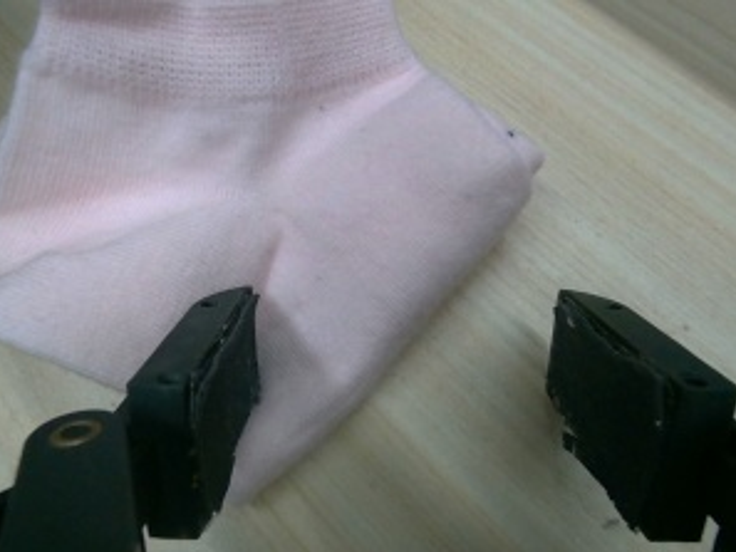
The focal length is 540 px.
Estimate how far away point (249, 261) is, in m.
0.096
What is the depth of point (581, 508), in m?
0.101
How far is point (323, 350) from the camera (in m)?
0.094
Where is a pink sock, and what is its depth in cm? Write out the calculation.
Position in the image: (234, 147)
Opposite edges: (25, 56), (421, 324)
Size in pixels = sqrt((421 - 25)^2 + (324 - 56)^2) = 478 px
Actual size: about 8.5 cm
Depth = focal length * actual size / size in pixels = 540 * 8.5 / 478 = 9.6 cm
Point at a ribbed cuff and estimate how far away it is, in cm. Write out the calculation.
Position in the image: (206, 50)
Opposite edges: (28, 50), (410, 50)
Size in pixels = 410 - 28 = 382 px
Actual size: about 6.9 cm
Depth = focal length * actual size / size in pixels = 540 * 6.9 / 382 = 9.8 cm
